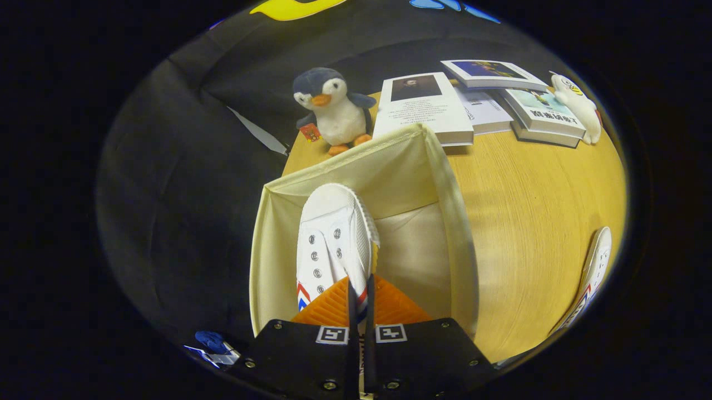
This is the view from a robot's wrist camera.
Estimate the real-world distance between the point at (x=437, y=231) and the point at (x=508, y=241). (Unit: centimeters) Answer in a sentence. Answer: Taking depth into account, the point at (x=437, y=231) and the point at (x=508, y=241) are 11.7cm apart.
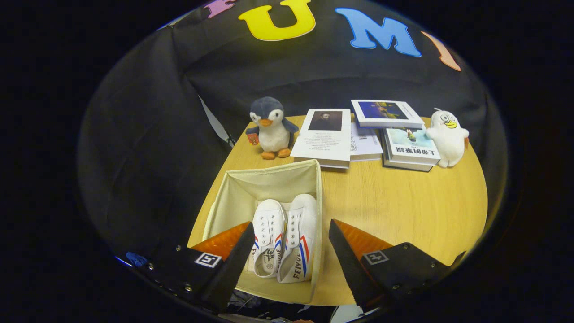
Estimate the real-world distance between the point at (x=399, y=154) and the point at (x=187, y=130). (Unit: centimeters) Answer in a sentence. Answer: Taking depth into account, the point at (x=399, y=154) and the point at (x=187, y=130) are 102.5cm apart.
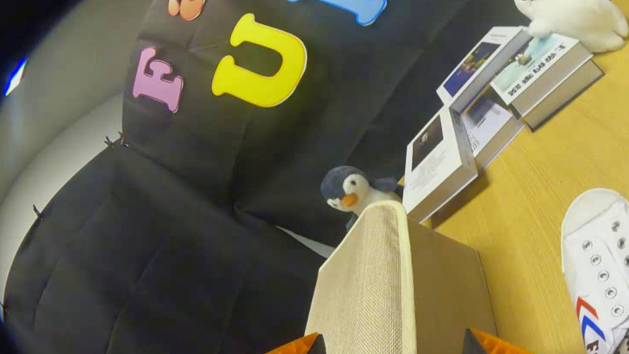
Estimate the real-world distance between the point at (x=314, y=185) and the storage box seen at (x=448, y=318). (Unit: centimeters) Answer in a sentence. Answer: Taking depth into account, the point at (x=314, y=185) and the storage box seen at (x=448, y=318) are 89.6cm apart.
